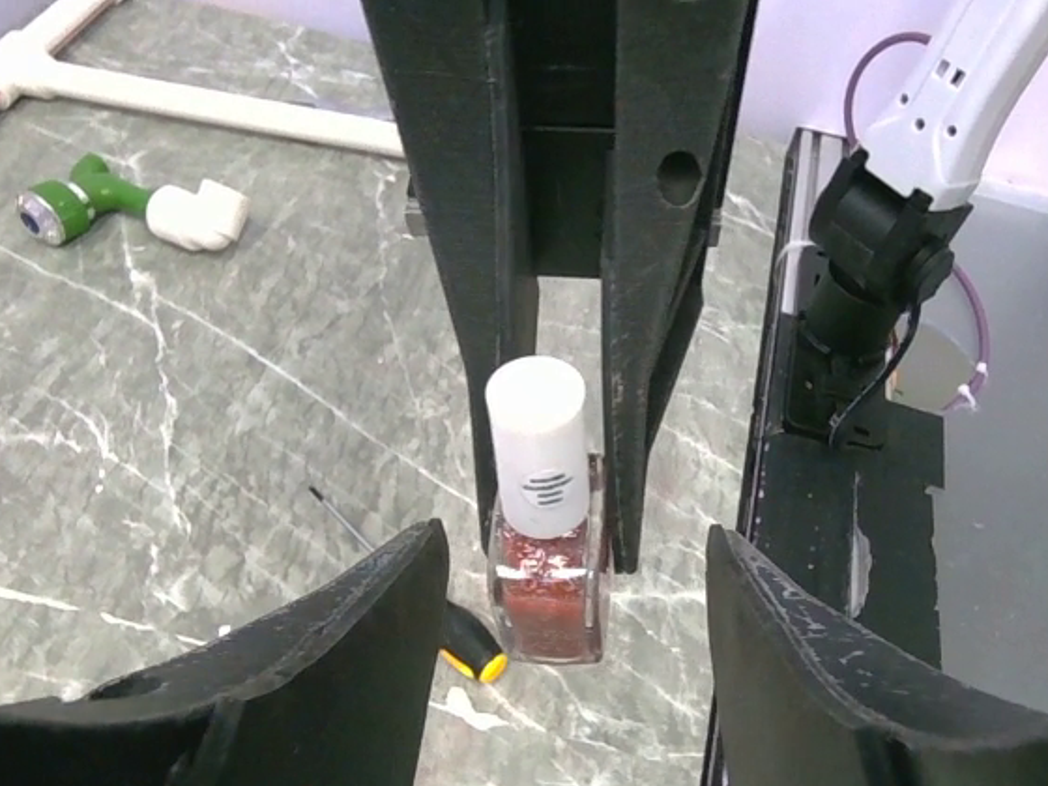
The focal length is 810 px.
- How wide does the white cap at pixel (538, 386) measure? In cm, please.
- 1.4 centimeters.
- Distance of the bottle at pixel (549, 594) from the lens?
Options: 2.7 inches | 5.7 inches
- 5.7 inches
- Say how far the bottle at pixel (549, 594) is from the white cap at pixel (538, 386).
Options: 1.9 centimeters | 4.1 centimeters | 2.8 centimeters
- 4.1 centimeters
